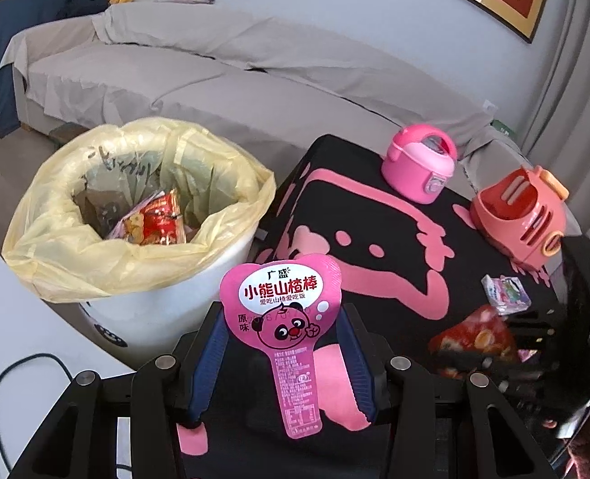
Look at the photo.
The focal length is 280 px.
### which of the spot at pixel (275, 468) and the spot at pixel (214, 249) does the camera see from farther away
spot at pixel (214, 249)

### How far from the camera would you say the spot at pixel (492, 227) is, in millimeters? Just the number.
396

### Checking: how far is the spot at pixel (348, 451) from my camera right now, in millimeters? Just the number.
148

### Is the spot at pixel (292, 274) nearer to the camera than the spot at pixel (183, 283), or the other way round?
spot at pixel (292, 274)

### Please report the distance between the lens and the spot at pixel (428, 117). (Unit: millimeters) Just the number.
1007

